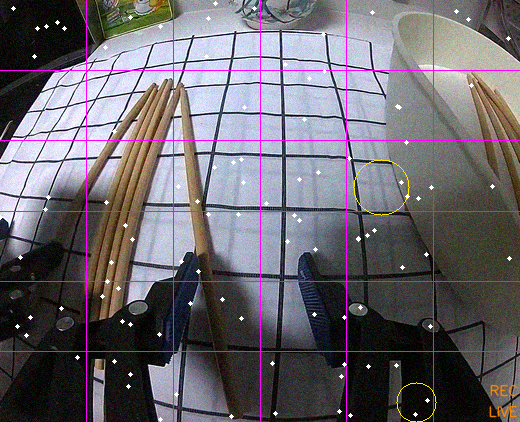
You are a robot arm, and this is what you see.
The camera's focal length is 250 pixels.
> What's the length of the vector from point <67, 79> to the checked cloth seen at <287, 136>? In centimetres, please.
Roughly 29.3 centimetres.
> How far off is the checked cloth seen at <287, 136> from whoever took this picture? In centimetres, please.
Around 17.0 centimetres.
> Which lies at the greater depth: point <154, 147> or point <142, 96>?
Point <142, 96>, by depth.
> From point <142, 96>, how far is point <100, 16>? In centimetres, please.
Somewhere around 26.7 centimetres.
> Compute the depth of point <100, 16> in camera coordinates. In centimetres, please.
25.8 centimetres or so.
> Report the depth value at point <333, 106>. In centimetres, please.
18.3 centimetres.
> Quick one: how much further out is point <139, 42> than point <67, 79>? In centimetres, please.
It's 4.5 centimetres deeper.
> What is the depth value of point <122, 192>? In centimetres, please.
It's roughly 15.1 centimetres from the lens.
